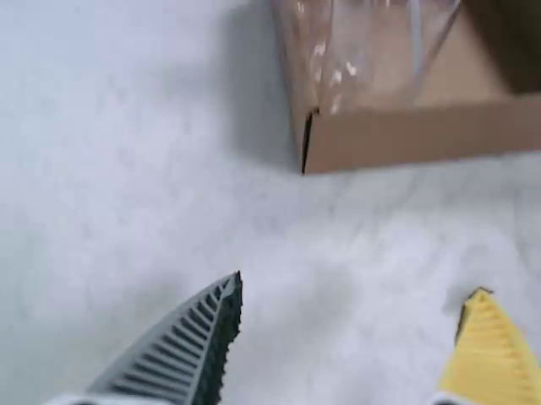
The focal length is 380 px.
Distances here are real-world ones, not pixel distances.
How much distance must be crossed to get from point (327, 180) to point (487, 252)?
77mm

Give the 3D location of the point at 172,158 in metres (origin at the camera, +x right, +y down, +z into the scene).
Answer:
(-0.051, -0.023, 0.195)

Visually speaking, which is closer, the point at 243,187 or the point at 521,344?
the point at 521,344

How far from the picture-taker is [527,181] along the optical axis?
180 millimetres

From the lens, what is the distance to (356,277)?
16.5 cm

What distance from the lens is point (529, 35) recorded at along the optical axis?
24.4cm

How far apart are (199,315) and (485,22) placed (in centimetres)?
27.9

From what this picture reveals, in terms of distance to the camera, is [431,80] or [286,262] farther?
[431,80]

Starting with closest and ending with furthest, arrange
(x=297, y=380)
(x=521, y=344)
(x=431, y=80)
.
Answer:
(x=521, y=344) → (x=297, y=380) → (x=431, y=80)

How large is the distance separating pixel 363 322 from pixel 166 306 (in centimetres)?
8.3

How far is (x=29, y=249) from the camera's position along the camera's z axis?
0.18 metres

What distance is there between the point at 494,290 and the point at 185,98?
0.586 ft

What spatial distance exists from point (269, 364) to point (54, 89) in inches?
7.65

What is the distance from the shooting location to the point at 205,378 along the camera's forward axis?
87mm

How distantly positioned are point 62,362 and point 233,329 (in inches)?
3.63

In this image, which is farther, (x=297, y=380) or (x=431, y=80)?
(x=431, y=80)

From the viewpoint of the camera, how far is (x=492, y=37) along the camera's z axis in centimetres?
25.5

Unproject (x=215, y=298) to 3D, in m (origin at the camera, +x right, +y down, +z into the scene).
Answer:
(-0.016, 0.027, 0.109)

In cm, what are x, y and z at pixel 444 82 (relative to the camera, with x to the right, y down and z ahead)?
(10.8, -7.7, 24.1)

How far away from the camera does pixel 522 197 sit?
177 mm

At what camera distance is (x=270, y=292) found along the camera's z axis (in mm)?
164

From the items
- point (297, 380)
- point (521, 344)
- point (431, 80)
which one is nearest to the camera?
point (521, 344)

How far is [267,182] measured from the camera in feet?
0.61
